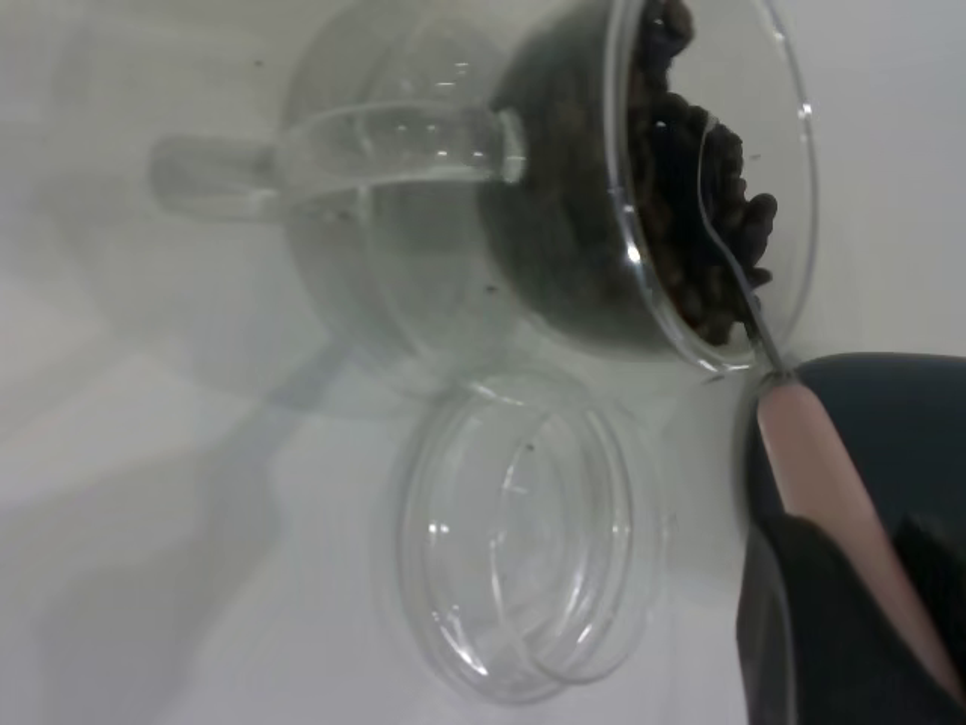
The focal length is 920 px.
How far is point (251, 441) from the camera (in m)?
0.19
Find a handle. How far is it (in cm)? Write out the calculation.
Position in the image: (269, 182)
Edge pixels: (153, 186), (521, 131)
Size in pixels = sqrt((521 - 153)^2 + (186 - 131)^2) = 372 px
True size ≈ 7.3 cm
Depth = focal length * true size / size in pixels = 920 * 7.3 / 372 = 18.1 cm
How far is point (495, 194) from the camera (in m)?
0.19
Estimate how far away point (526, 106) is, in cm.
17.7
